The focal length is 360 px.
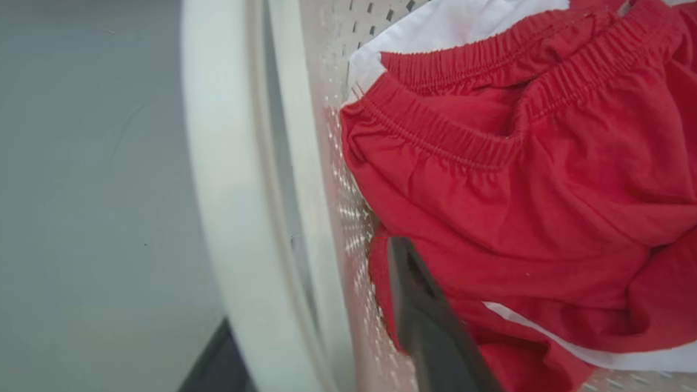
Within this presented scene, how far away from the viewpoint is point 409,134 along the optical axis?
157mm

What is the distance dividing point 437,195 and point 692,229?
119 mm

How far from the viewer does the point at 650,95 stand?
0.495 feet

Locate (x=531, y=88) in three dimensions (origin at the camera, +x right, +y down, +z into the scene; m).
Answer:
(0.080, -0.047, 0.163)

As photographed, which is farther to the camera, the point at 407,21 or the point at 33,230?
the point at 33,230

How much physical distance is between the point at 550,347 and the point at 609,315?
5.1 cm

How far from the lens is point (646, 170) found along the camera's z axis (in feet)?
0.508

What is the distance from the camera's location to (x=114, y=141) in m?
0.227

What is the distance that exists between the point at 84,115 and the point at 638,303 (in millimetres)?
333

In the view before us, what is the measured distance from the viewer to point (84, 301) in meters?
0.214

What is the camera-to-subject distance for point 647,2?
0.167 m

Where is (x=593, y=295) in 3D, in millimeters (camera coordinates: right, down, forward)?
(124, 50, 177)

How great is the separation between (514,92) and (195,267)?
0.200 metres

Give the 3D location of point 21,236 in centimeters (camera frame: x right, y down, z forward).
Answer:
(-21.0, 2.5, 21.7)

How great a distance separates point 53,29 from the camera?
0.767 feet

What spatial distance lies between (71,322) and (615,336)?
0.997ft

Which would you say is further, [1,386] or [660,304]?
[1,386]

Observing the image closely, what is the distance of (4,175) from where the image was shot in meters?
0.221

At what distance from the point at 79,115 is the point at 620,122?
0.297m

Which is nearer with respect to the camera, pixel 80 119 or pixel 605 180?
pixel 605 180

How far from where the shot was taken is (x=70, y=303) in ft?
0.699
